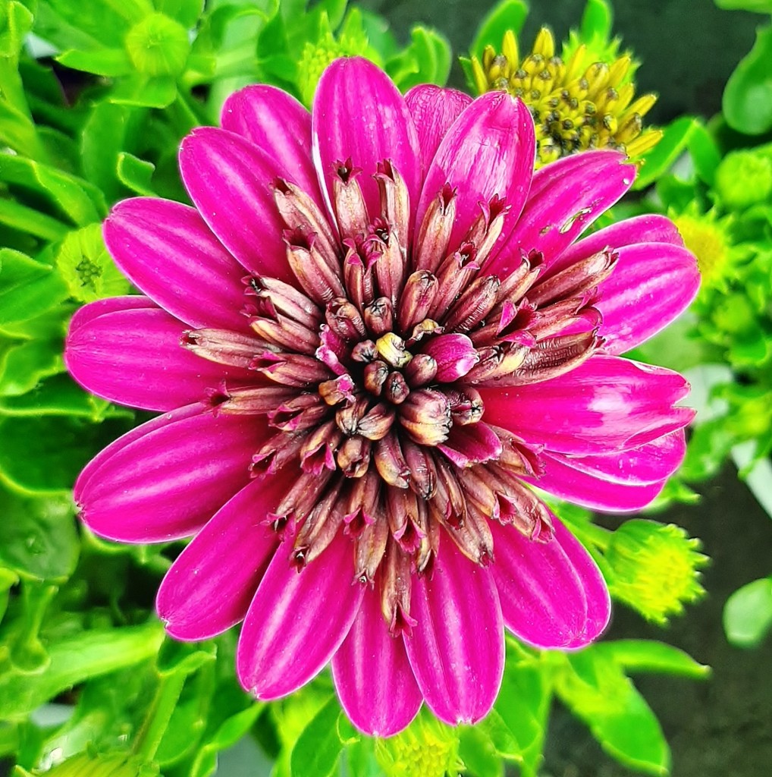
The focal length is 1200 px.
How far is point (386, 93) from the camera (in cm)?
9.7
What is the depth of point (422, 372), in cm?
9.1
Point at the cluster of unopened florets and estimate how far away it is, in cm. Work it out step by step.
Position in the image: (400, 378)
Opposite edges: (392, 630), (400, 175)
Apparent span = sqrt((400 - 392)^2 + (630 - 175)^2) = 455 px
Actual span ≈ 3.4 cm
Depth = focal length * actual span / apparent span = 1200 * 3.4 / 455 = 9.0 cm
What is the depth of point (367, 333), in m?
0.092
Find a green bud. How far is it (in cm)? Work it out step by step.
Position in the image: (654, 568)
Opposite edges: (619, 526), (683, 602)
Apparent span = sqrt((683 - 619)^2 + (602 - 526)^2) = 99 px
Actual span ≈ 1.1 cm
Depth = focal length * actual span / apparent span = 1200 * 1.1 / 99 = 13.3 cm
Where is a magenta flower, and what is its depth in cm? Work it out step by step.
Position in the image: (383, 389)
Opposite edges: (350, 715), (415, 91)
Apparent span = sqrt((415 - 350)^2 + (715 - 91)^2) = 627 px
Actual span ≈ 4.9 cm
Depth = focal length * actual span / apparent span = 1200 * 4.9 / 627 = 9.4 cm
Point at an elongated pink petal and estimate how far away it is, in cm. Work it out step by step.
Position in the image: (593, 407)
Opposite edges: (484, 416), (685, 395)
Apparent span = sqrt((685 - 484)^2 + (416 - 395)^2) = 202 px
Actual span ≈ 1.5 cm
Depth = focal length * actual span / apparent span = 1200 * 1.5 / 202 = 8.9 cm
